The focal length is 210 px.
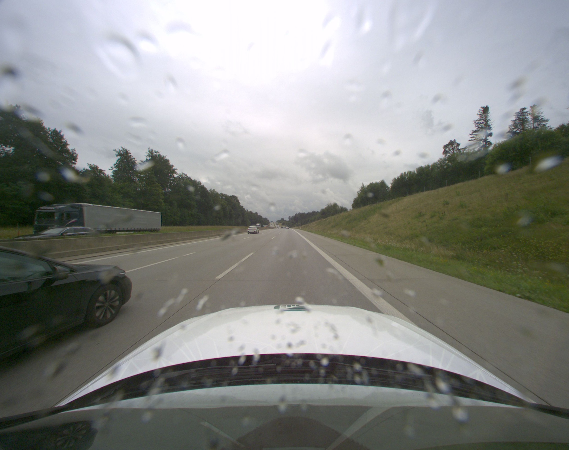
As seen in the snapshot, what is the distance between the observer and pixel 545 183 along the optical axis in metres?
14.5

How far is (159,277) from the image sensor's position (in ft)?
21.1

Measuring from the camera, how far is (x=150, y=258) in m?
10.6

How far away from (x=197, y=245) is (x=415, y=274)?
15.8 meters

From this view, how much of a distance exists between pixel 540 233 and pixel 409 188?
55780 millimetres

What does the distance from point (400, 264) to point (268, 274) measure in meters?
4.99

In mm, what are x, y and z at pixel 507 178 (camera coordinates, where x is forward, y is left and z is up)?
(19909, -20463, 4140)

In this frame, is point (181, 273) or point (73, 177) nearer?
point (181, 273)

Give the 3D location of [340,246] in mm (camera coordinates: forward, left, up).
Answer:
(15051, -3686, -1573)

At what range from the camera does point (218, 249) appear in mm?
14103

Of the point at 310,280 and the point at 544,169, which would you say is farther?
the point at 544,169

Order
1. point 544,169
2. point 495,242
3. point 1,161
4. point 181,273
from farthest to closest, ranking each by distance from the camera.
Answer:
point 1,161 > point 544,169 > point 495,242 > point 181,273

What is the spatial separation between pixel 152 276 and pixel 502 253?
515 inches

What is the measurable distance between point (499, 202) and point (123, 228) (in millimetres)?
39798

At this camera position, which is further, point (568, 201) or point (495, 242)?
point (568, 201)

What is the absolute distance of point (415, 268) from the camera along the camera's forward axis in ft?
23.9

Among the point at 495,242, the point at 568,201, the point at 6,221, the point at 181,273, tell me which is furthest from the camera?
the point at 6,221

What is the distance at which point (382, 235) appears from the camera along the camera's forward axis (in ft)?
72.1

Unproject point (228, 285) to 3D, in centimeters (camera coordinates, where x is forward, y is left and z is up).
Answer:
(541, 153, -155)

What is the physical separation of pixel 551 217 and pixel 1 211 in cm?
6244

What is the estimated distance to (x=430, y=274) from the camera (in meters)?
6.31

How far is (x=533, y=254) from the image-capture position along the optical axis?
8056 millimetres

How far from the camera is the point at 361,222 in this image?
36894mm
